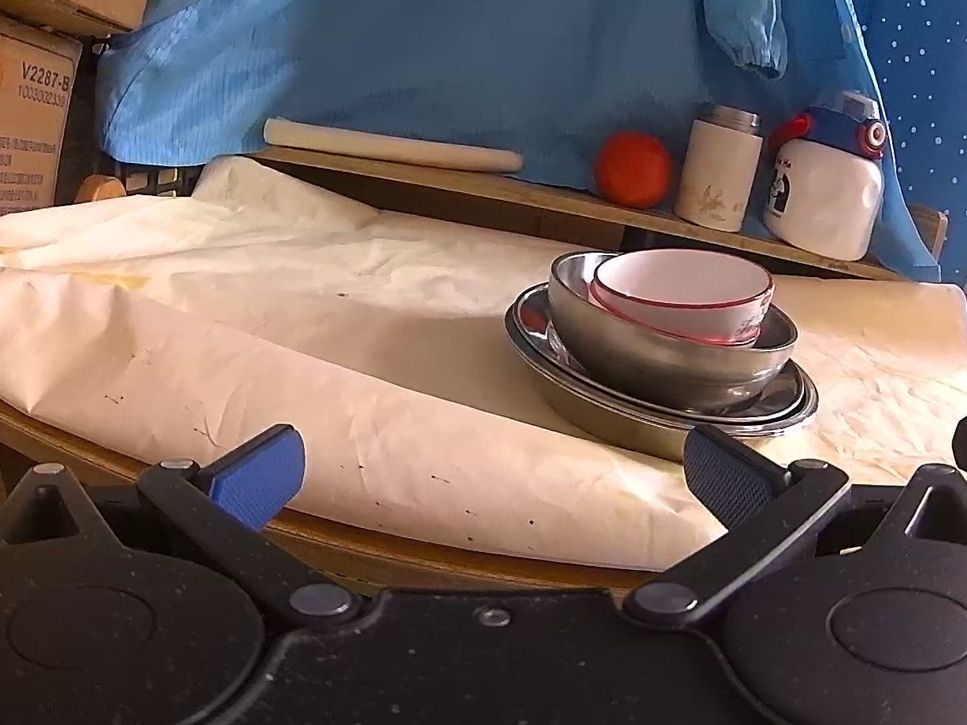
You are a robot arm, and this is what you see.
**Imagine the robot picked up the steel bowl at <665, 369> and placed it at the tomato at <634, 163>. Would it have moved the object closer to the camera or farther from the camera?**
farther

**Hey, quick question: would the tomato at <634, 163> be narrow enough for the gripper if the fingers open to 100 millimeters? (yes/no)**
yes

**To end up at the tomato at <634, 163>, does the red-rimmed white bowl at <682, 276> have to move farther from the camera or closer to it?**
farther

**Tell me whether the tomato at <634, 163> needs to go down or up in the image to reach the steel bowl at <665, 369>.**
down

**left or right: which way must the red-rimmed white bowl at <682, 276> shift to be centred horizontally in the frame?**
left

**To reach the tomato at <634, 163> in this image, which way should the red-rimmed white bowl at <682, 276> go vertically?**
up

